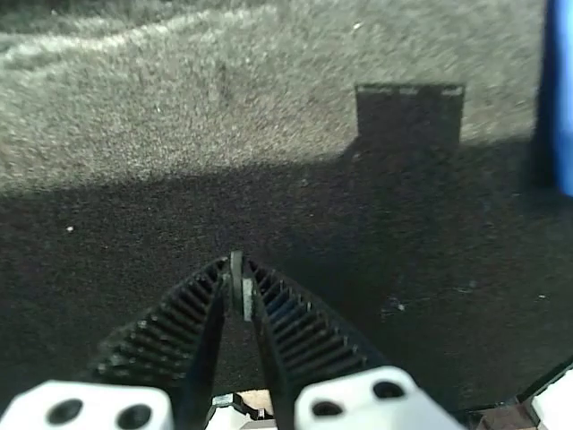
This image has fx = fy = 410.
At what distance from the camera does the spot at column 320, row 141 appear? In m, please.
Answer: Around 0.150 m
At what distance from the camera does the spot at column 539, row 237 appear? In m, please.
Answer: Around 0.178 m
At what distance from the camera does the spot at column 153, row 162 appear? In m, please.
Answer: Around 0.150 m
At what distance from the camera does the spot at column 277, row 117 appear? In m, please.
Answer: Around 0.143 m
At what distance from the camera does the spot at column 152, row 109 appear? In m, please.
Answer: Around 0.139 m
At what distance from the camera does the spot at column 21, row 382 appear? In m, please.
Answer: Around 0.218 m
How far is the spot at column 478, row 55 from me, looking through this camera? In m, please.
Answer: Around 0.136 m
